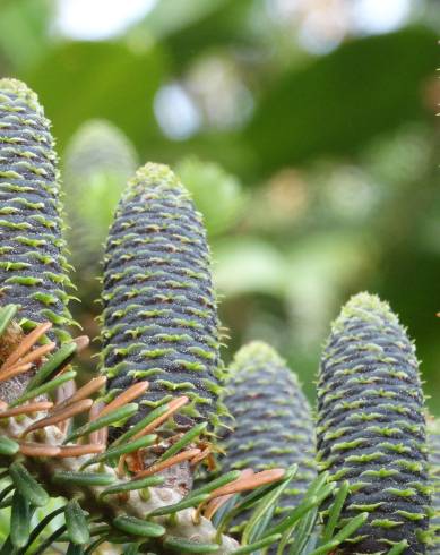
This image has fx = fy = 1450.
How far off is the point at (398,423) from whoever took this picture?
34.5 centimeters

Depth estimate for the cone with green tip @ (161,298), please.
34.4 centimeters

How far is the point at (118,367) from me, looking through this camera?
34.2 centimeters

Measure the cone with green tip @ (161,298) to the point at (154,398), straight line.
2.4 centimeters

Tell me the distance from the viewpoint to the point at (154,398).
34.1 centimeters

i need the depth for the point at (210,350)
34.4 centimeters

